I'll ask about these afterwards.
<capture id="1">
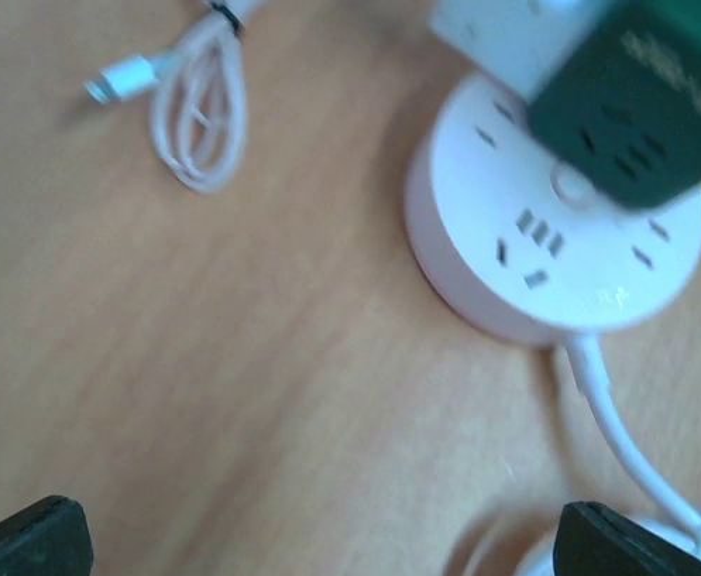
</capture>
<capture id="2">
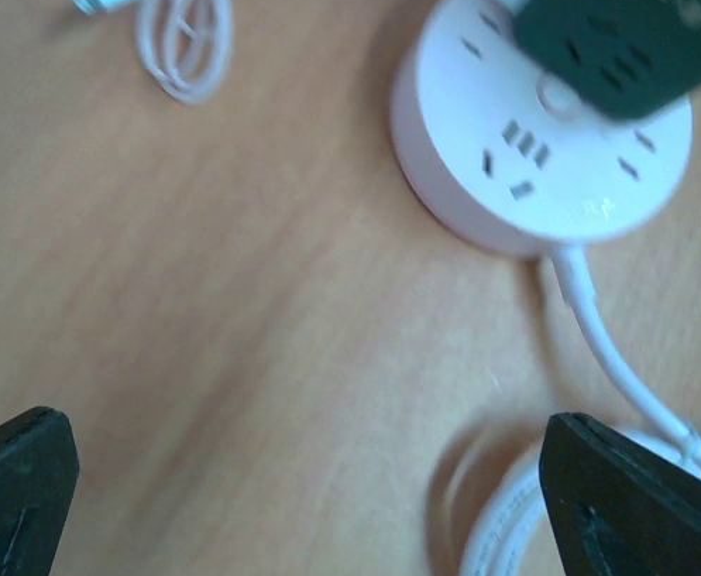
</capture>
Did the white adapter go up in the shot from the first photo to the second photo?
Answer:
yes
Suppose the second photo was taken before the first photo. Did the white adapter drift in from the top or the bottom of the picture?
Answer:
the top
